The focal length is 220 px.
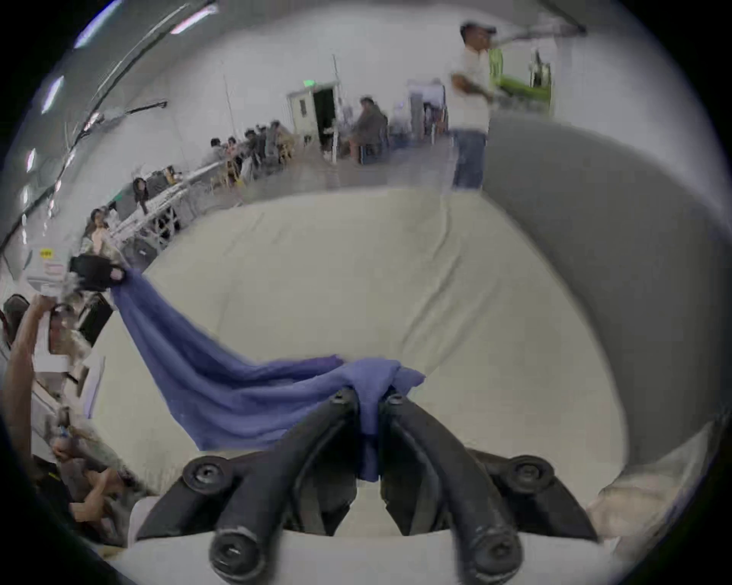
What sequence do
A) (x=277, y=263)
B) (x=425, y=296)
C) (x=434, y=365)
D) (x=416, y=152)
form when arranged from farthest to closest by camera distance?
(x=416, y=152), (x=277, y=263), (x=425, y=296), (x=434, y=365)

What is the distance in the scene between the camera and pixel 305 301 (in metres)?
0.574

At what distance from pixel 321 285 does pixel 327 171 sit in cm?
374.4

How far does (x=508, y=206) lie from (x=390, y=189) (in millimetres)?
657

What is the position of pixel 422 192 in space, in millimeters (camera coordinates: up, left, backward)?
(564, -321, -1113)

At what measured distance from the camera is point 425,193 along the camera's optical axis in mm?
1093

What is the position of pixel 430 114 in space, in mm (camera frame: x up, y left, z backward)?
(5400, -1956, -4918)

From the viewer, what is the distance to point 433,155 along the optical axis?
442.4 centimetres

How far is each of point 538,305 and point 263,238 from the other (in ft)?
3.385

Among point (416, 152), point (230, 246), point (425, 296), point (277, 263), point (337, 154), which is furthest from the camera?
point (416, 152)

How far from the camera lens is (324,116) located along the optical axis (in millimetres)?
5010

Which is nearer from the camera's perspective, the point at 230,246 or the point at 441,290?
the point at 441,290

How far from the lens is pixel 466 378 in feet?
1.287

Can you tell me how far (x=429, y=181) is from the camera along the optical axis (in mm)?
2811

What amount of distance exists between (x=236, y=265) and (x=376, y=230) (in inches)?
21.74

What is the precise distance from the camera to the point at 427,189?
1143 millimetres

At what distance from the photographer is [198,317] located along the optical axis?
0.549 m

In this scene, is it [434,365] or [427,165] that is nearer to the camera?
[434,365]

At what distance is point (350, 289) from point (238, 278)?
15.88 inches

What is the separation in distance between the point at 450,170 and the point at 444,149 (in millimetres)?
2751

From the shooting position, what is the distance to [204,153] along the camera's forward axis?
16.802 ft

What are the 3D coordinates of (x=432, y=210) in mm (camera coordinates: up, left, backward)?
(376, -304, -922)

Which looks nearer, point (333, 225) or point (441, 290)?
point (441, 290)
